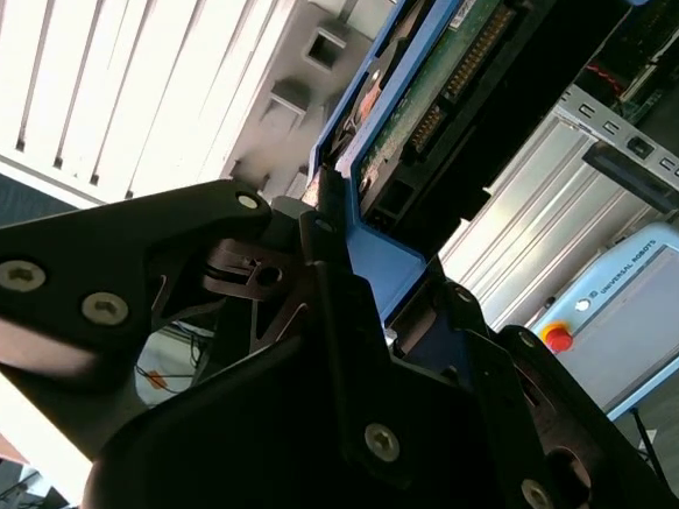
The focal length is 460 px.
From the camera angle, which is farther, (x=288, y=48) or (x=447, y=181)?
(x=288, y=48)

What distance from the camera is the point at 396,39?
0.196 meters

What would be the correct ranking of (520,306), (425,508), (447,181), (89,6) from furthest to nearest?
(520,306) → (89,6) → (447,181) → (425,508)

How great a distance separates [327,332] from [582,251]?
0.556m

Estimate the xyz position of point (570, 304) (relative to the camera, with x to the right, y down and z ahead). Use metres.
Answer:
(0.272, 0.059, 0.542)

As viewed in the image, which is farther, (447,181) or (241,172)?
(241,172)

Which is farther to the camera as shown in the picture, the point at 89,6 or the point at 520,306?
the point at 520,306

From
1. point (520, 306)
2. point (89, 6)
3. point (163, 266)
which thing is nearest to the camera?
point (163, 266)

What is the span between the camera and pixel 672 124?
1.357 ft

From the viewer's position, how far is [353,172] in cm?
15.8

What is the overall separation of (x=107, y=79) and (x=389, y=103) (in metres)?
0.407

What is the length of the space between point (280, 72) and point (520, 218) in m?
0.309

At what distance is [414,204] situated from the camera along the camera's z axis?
0.132 metres

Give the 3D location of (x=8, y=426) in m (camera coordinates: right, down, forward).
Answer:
(-0.050, 0.026, 0.068)

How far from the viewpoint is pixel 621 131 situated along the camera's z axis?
0.305 meters

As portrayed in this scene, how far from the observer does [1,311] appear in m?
0.062

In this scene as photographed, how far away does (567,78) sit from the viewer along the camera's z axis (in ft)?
0.373

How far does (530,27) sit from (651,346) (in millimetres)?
633

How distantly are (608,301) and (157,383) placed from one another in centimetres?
147.5

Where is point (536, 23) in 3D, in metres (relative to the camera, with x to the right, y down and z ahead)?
(0.047, -0.055, 0.109)

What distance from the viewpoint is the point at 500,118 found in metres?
0.119

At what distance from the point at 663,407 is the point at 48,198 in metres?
2.430

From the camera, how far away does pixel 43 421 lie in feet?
0.207
